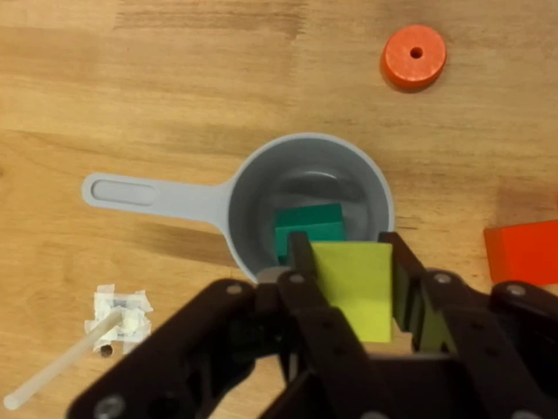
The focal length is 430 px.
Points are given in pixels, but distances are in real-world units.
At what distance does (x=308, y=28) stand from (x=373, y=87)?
59mm

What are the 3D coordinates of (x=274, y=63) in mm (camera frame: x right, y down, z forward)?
(-3, -97, 285)

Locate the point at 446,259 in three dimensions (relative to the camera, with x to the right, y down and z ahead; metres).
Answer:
(0.102, 0.030, 0.264)

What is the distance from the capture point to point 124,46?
11.79 inches

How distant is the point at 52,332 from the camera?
11.58 inches

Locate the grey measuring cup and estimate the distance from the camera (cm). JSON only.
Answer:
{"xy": [258, 192], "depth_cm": 25.7}

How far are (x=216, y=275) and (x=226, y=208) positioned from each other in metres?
0.075

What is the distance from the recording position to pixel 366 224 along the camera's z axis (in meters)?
0.261

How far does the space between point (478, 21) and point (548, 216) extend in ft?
0.415

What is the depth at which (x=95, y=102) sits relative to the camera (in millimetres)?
300

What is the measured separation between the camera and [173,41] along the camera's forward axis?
11.62 inches

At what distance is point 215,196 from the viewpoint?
22.4cm

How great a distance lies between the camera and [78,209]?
0.974 feet

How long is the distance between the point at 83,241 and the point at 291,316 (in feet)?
0.779

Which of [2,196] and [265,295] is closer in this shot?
[265,295]

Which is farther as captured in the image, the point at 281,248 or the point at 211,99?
the point at 211,99

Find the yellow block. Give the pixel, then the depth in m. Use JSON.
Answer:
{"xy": [357, 290], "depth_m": 0.150}

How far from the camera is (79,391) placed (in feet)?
0.947

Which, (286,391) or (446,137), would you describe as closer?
(286,391)

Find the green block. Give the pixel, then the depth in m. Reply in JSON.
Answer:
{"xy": [308, 220], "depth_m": 0.236}

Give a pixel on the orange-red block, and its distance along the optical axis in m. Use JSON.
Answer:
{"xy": [533, 254], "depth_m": 0.231}
